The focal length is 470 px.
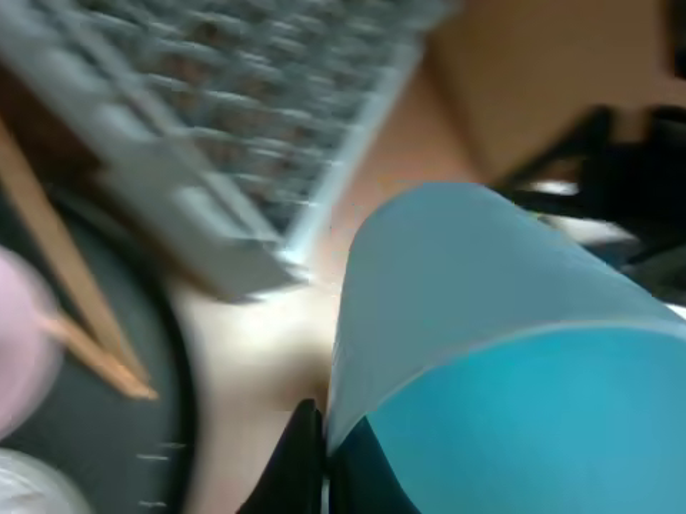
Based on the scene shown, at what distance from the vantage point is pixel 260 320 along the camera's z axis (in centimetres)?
44.7

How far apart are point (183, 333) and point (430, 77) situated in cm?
59.2

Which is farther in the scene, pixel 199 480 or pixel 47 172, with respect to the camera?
pixel 199 480

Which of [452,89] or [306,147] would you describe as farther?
[452,89]

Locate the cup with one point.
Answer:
(518, 359)

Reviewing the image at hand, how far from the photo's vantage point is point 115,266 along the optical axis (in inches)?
13.54

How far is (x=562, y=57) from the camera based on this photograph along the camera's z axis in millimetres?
703

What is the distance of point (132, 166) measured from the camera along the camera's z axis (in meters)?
0.323

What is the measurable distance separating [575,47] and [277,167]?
1.677 feet

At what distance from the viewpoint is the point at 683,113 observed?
234 millimetres

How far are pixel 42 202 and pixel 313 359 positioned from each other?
29.4cm

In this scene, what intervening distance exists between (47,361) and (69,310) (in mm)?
36

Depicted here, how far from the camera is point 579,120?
253 millimetres

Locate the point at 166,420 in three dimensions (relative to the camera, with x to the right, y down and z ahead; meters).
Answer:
(-0.140, 0.129, 0.362)

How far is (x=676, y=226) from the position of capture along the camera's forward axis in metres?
0.231

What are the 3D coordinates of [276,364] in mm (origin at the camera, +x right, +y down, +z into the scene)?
(-66, 106, 455)

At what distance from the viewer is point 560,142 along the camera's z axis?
249 millimetres

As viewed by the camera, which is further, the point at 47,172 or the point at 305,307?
the point at 305,307
